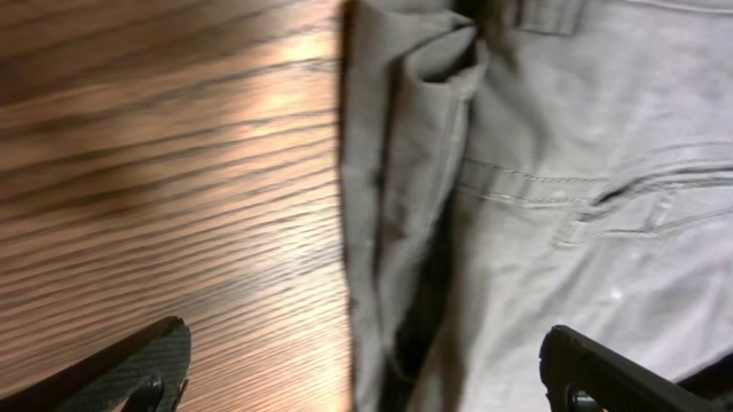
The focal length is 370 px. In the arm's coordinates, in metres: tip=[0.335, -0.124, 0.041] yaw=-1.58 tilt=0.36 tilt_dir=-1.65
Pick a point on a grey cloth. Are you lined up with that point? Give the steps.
Grey cloth: at (538, 166)
Where the gripper would land: (317, 238)
Error right in the image ≈ 0.090 m
Error up in the image ≈ 0.020 m
Image right, in the arm's axes = (cos(yaw), sin(yaw)) = (cos(-1.58), sin(-1.58)) = (-0.009, -1.000)
Image up, in the arm's axes = (-sin(yaw), cos(yaw)) = (1.000, -0.009)
Move = error right × image right + error up × image up = 0.090 × (-0.009, -1.000) + 0.020 × (1.000, -0.009) = (0.019, -0.090) m
New position = tip + move = (0.335, -0.124) + (0.019, -0.090) = (0.354, -0.214) m
Length of the move = √(0.019² + (-0.090)²) = 0.092 m
Lined up (within 0.02 m)? 0.092 ≥ 0.02, so no
